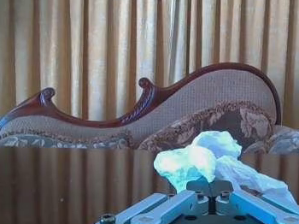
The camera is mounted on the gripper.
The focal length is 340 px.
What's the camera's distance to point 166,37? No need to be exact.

Estimated at 2.4 meters.

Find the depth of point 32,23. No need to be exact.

About 2.5 meters.

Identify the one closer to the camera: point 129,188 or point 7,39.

Pretty sure it's point 129,188.

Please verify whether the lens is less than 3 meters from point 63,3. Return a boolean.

true

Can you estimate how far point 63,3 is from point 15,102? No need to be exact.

Approximately 0.8 meters.

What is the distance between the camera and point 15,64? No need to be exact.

The depth is 2.5 meters.

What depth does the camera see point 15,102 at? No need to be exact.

2.6 meters.

